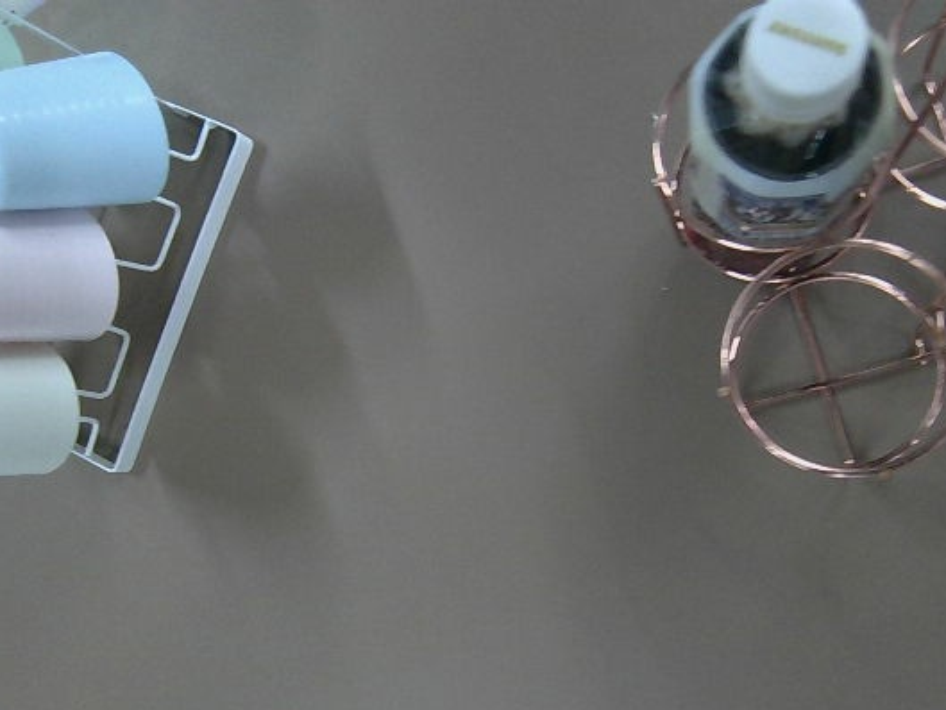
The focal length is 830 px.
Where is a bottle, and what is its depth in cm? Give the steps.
Pixel: (793, 115)
Edges: (691, 124), (895, 124)
Apparent span = 895 - 691 = 204 px
True span ≈ 5.9 cm
Depth = focal length * true span / apparent span = 830 * 5.9 / 204 = 24.0 cm
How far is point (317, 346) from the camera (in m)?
0.49
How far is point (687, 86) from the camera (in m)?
0.43
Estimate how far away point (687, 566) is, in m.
0.42
